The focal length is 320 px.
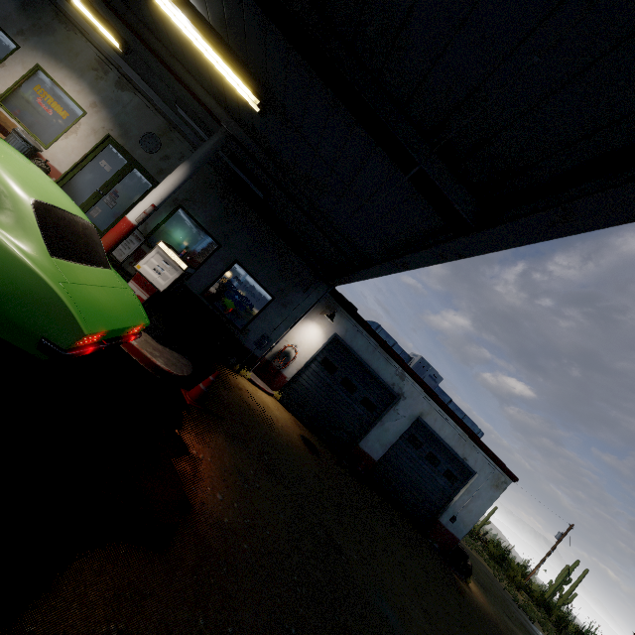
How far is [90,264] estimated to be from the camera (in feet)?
12.6

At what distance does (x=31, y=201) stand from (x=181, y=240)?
6.88m

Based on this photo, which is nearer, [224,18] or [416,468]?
[224,18]

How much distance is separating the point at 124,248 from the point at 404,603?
10.8 meters

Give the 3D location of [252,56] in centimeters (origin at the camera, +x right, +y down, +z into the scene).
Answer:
(-80, -320, 389)

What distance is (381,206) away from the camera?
436cm

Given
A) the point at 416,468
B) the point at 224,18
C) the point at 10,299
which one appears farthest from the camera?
the point at 416,468

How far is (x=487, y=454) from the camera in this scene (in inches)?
497

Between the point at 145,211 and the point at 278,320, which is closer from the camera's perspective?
the point at 145,211

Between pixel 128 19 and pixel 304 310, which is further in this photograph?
pixel 304 310

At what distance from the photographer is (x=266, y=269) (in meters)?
10.1

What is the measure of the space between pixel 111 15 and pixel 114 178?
3.85m

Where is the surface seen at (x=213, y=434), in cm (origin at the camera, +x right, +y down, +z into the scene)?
(-181, 203, 554)

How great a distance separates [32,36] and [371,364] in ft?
46.2

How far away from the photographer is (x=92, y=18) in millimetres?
7258

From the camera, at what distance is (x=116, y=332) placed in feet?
12.3

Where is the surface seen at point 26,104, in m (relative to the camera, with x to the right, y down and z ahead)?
(-8.18, -5.98, 8.92)

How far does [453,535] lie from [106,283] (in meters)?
14.9

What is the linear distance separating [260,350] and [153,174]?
6187 mm

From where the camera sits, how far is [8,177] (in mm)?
3029

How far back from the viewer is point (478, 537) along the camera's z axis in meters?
35.9

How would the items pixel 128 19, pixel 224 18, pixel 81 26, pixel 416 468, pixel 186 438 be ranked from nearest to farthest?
pixel 224 18
pixel 186 438
pixel 128 19
pixel 81 26
pixel 416 468

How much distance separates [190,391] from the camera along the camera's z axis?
5898 millimetres
